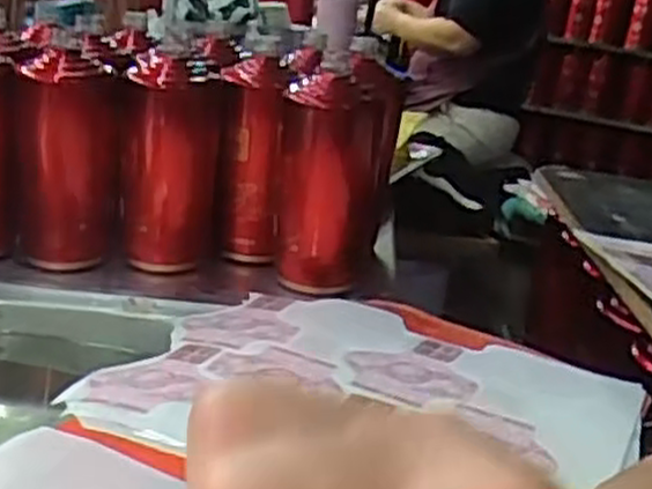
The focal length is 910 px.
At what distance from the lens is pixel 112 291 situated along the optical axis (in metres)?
0.71

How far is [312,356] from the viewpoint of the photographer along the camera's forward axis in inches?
24.48

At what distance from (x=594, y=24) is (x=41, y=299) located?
2.03 metres

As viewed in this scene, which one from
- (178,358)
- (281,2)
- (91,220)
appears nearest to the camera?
(178,358)

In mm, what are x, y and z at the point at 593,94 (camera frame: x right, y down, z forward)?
(730, -413, 2547)

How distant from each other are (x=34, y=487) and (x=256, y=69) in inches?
16.26

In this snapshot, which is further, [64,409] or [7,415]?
[7,415]

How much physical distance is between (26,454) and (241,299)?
0.906 feet

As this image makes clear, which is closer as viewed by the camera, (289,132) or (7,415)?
(7,415)

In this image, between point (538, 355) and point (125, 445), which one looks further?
point (538, 355)

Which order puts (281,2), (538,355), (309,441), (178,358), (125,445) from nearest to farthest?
(309,441) < (125,445) < (178,358) < (538,355) < (281,2)

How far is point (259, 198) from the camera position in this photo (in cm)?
79.0

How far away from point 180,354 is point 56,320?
13.5 centimetres

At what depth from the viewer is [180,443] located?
503mm

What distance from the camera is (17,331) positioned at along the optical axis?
688mm

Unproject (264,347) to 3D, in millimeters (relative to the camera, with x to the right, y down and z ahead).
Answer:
(-44, 71, 625)

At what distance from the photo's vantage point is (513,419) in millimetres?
574

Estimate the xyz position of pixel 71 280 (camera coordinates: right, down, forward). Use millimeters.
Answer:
(-209, 29, 729)

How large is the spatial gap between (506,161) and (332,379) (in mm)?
1902

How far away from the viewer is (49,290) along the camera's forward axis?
0.70 meters

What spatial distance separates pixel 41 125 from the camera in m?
0.70

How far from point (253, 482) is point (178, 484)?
32.0cm

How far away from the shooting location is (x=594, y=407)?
1.983 feet
